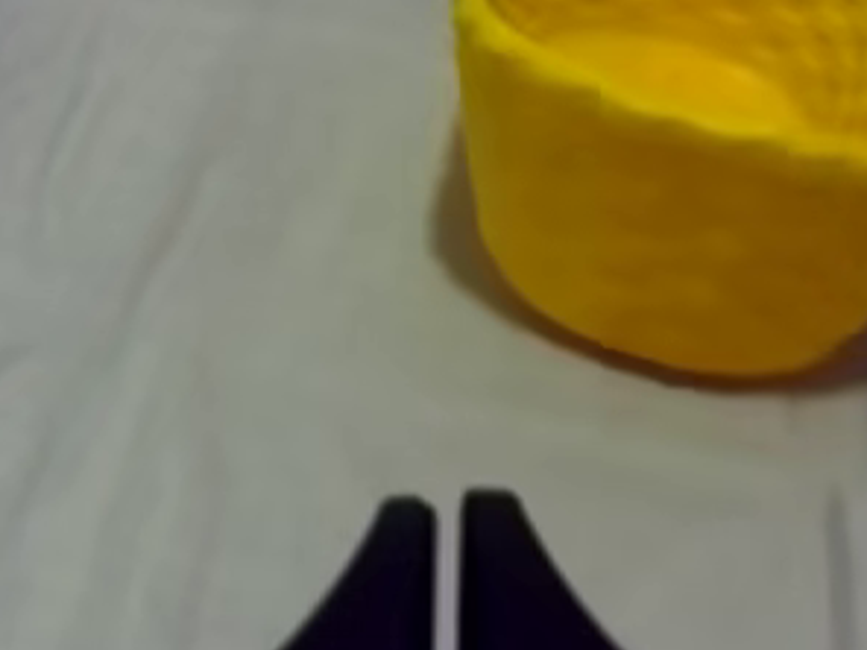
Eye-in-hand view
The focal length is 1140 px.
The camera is 27 cm above the tabletop.
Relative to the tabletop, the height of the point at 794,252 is 7 cm.
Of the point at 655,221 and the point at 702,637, the point at 702,637 is lower.
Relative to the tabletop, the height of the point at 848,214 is 9 cm.
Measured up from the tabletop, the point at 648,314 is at 3 cm.
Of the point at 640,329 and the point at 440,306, the point at 440,306 is lower.
